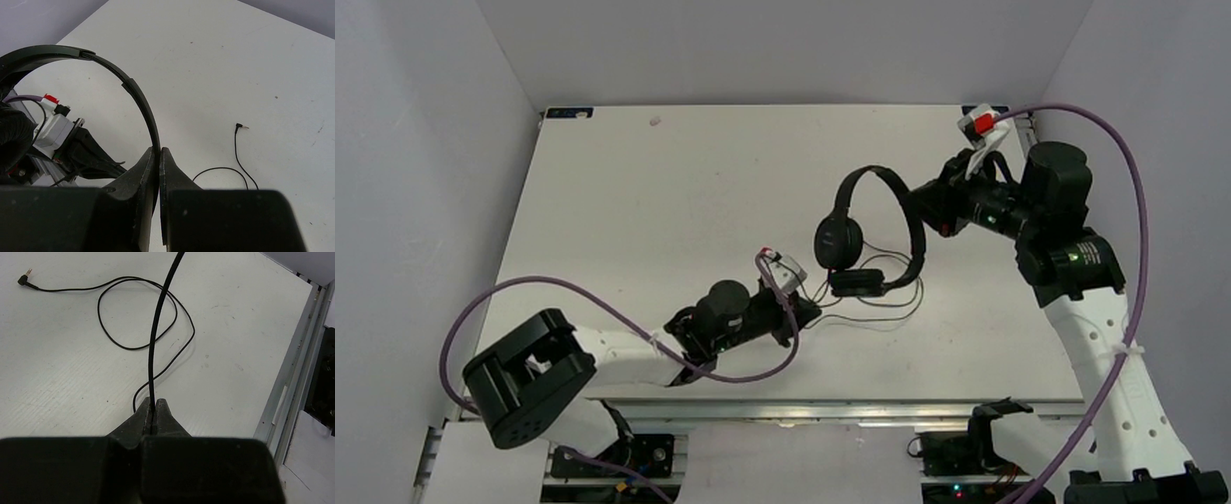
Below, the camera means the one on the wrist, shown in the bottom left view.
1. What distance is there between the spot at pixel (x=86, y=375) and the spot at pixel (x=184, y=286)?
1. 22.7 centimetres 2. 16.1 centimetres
1
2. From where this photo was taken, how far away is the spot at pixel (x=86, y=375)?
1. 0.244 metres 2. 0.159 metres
1
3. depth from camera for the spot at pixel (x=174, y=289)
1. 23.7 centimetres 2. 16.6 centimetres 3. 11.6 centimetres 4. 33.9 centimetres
4
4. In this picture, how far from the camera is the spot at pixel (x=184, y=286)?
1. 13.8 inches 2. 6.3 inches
1
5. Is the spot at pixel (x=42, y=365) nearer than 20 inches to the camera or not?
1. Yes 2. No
1
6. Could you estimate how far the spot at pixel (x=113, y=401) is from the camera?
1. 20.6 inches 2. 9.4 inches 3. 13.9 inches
2
